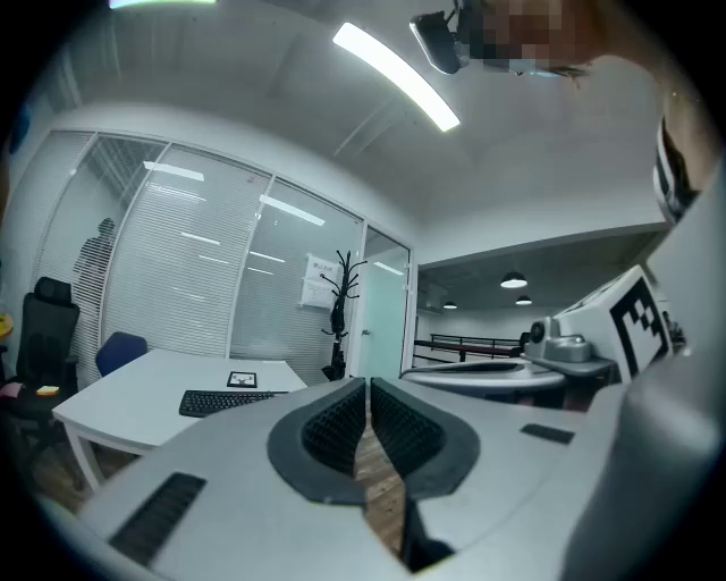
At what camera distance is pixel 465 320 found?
540.2 cm

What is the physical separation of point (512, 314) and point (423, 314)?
300.2cm

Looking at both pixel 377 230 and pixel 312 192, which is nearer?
pixel 312 192

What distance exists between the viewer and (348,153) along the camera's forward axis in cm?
189.5

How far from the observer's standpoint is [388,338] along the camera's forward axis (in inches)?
83.66

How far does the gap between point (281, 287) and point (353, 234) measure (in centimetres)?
95.8

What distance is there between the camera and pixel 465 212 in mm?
2019

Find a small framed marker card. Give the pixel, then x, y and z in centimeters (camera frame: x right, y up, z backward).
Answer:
[241, 380], at (-63.6, -47.1, -71.0)

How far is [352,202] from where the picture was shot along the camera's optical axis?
6.087ft

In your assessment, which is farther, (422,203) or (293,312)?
(422,203)

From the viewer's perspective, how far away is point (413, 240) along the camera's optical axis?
248.7cm

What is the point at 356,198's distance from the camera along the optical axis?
1.904 m

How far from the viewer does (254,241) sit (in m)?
1.231

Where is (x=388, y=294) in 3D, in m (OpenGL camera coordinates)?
(0.320, -0.059, -2.203)

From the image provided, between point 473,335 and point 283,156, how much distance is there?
6509 millimetres

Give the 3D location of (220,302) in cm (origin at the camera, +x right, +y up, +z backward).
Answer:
(-105.6, -9.2, -104.0)

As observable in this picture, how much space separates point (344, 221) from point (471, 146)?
2189mm

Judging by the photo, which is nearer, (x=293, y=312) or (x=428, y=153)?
(x=293, y=312)
